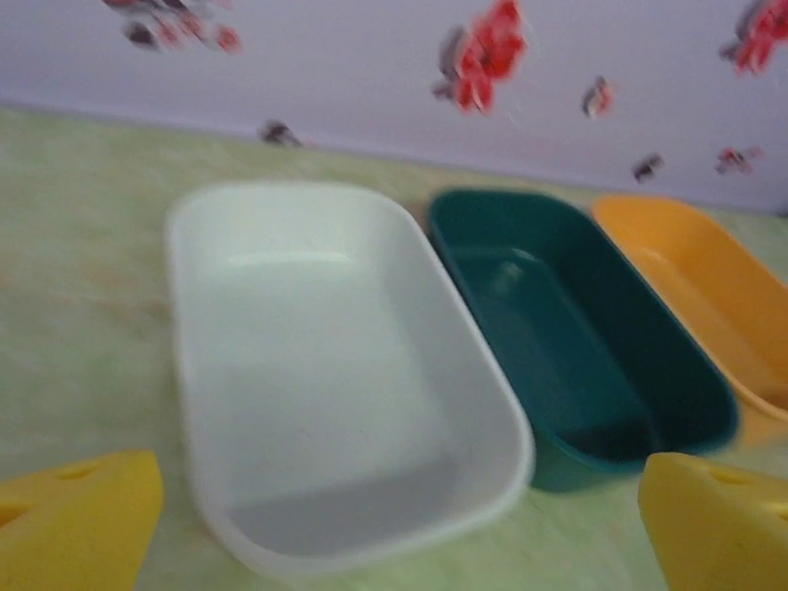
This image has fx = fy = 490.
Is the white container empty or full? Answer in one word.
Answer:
Empty
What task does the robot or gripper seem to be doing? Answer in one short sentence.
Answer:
It seems to be approaching a row of trays, perhaps to place or sort something.
Depth estimate for the white tray at 333,382, please.
Answer:
0.312 metres.
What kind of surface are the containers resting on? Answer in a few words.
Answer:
A pale green, mottled surface
Tell me how wide the white tray at 333,382 is.
Answer:
0.164 metres.
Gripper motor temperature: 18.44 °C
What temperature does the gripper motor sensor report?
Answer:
18.44 °C
